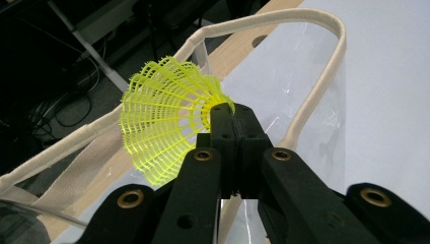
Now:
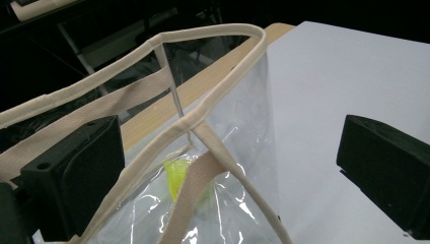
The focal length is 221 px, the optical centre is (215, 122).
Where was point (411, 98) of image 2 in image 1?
out of view
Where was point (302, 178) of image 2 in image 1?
[351, 167]
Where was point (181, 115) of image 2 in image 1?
hidden
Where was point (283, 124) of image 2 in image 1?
[322, 106]
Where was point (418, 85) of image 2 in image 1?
out of view
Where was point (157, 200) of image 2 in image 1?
hidden
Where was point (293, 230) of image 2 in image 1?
hidden
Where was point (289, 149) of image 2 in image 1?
[332, 135]
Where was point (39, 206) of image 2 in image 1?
on the gripper
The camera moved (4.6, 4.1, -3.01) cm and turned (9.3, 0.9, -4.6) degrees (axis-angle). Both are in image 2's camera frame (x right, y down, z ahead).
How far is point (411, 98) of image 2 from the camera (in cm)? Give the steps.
In image 1: out of view, so can't triangulate
Depth by eye ≈ 36.8 cm
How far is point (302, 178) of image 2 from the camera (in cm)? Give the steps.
In image 1: (351, 167)
Lens distortion: small
Without the rotation = (351, 167) rotated by (-9.3, -0.9, 4.6) degrees = (348, 217)
Shift in x = 348 - 302 = 46 px
Pixels from centre = 348 - 215 = 133 px
Depth = (focal length · move right - pixels from centre · move ahead) / shift = (221 · 4.6 - 133 · (-3.01)) / 46 = (1016.6 - (-400.33)) / 46 = 1416.93 / 46 = 30.8 cm
